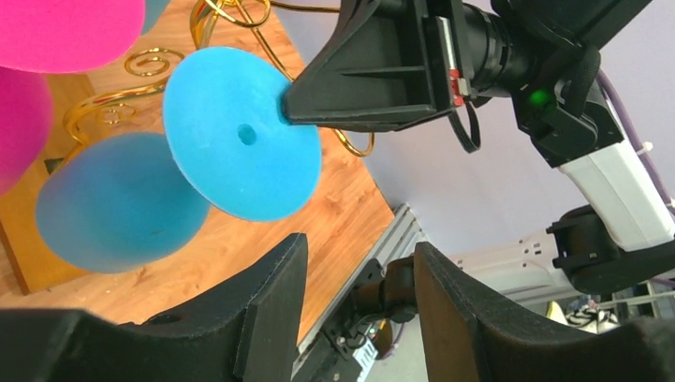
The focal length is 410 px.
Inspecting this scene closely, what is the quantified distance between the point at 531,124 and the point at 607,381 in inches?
11.13

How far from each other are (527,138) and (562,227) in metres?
0.32

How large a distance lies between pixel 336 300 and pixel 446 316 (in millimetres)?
586

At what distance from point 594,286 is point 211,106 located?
47.0 cm

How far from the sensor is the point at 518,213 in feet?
2.68

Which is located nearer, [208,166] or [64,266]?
[208,166]

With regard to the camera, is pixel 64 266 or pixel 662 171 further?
pixel 662 171

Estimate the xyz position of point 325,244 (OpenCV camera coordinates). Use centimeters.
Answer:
(-2.0, 9.1, 68.5)

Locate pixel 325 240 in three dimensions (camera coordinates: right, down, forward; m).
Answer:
(-0.020, 0.083, 0.689)

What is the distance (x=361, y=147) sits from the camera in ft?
2.89

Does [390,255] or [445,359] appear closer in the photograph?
[445,359]

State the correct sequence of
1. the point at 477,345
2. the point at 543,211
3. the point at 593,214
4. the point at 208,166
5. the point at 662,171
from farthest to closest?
the point at 543,211
the point at 662,171
the point at 593,214
the point at 208,166
the point at 477,345

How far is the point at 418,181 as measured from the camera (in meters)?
0.89

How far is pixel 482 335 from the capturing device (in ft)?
0.20

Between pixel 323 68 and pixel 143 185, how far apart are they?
10.4 cm

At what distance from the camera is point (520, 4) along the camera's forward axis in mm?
245

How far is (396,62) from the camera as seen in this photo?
21.9 centimetres

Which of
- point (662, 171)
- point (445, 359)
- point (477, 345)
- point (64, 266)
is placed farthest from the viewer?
point (662, 171)

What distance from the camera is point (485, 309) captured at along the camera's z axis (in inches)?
3.10

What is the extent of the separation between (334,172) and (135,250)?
571mm

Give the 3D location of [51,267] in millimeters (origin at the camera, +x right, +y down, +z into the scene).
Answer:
(-261, 70, 379)

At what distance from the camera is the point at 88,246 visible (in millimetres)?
212

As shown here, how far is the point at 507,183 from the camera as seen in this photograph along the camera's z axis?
2.623 ft
